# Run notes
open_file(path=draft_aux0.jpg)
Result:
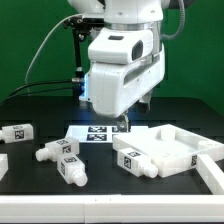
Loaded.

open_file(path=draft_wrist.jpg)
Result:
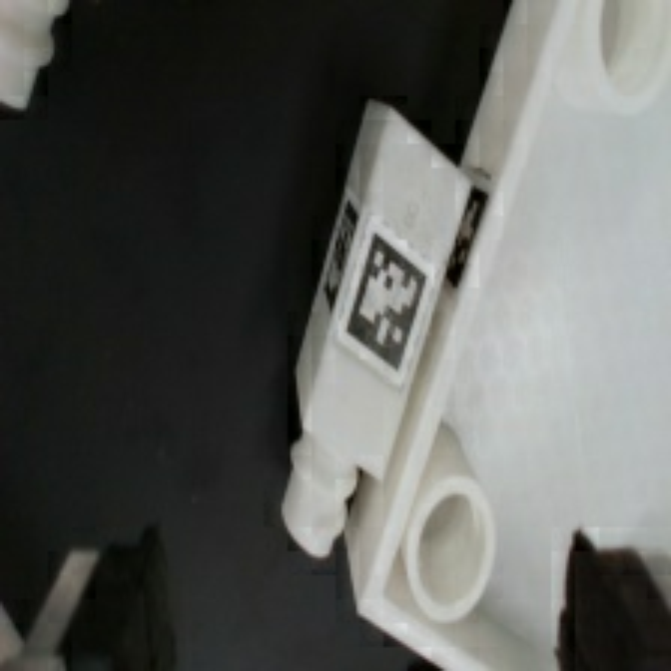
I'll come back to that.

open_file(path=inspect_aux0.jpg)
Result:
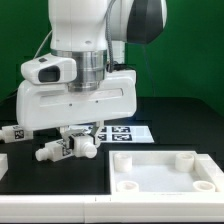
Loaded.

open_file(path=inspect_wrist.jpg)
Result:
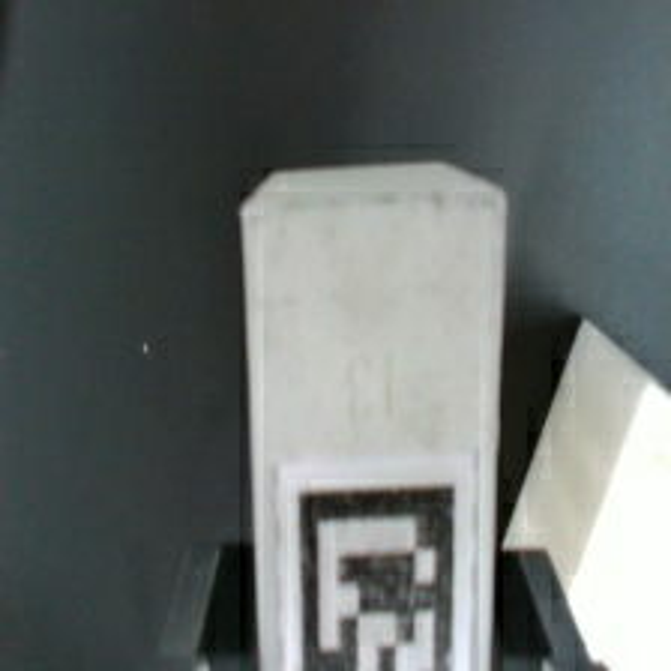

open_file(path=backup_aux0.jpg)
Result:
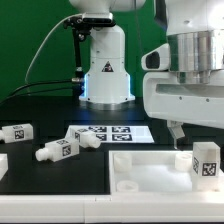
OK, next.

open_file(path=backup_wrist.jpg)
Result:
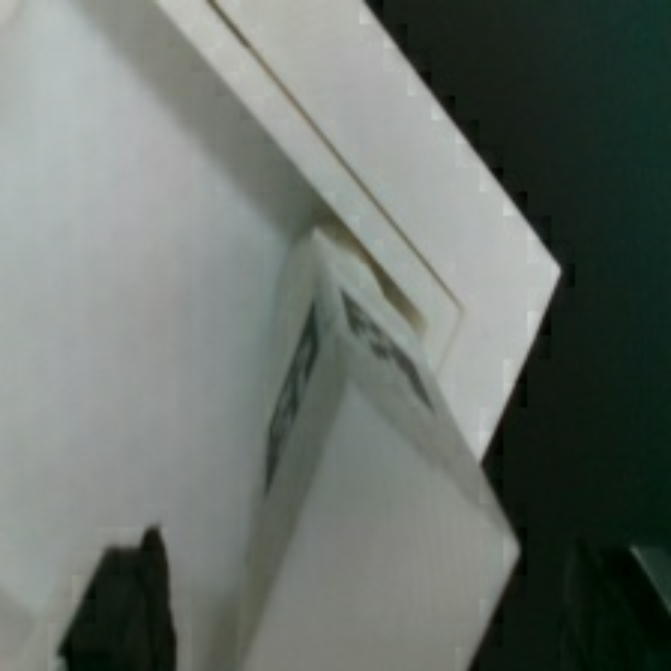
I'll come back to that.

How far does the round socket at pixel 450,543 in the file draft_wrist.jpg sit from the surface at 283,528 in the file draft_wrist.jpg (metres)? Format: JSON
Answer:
{"result_m": 0.07}
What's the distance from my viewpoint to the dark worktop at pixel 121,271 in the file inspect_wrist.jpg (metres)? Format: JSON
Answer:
{"result_m": 0.13}
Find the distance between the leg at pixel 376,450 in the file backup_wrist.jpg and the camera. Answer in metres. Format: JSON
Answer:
{"result_m": 0.06}
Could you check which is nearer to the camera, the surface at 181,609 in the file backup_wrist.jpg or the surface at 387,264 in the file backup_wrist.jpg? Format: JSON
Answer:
{"result": "surface at 387,264 in the file backup_wrist.jpg"}
